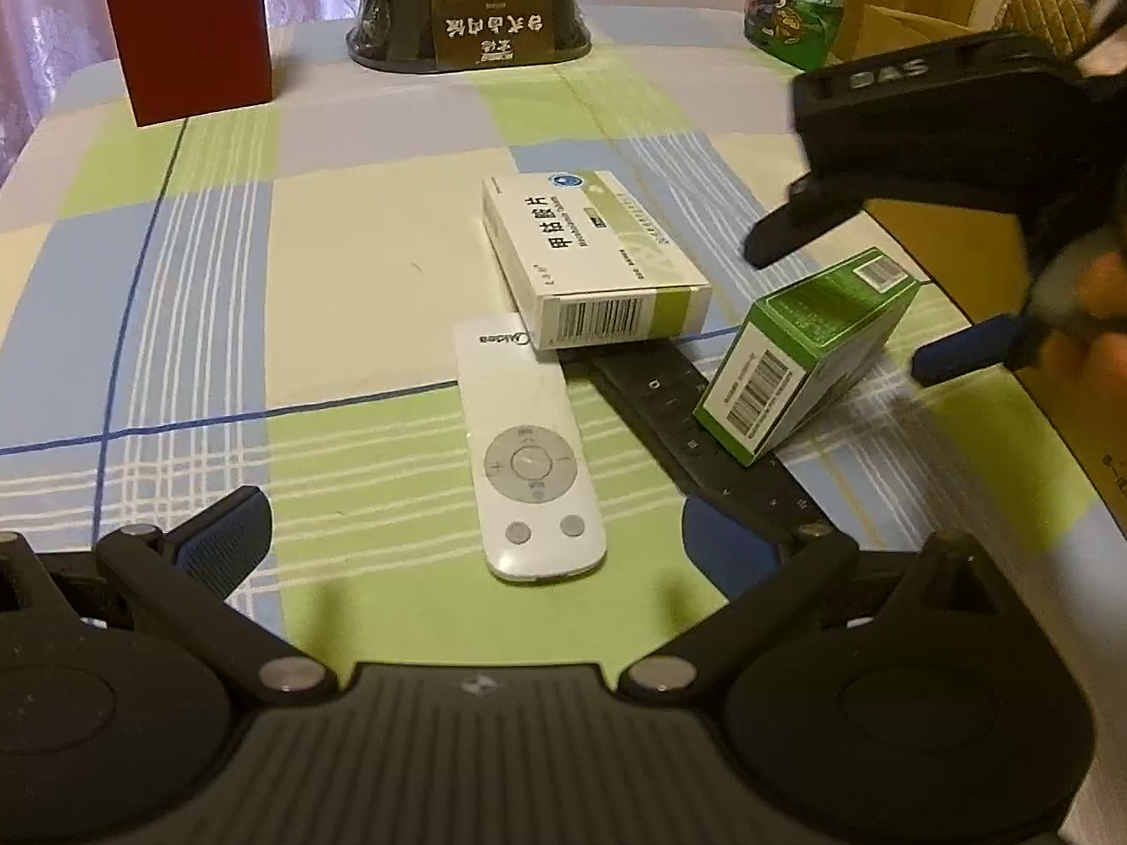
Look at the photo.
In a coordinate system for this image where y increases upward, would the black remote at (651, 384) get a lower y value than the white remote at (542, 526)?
No

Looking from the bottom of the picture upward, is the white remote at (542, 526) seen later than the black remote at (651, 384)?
No

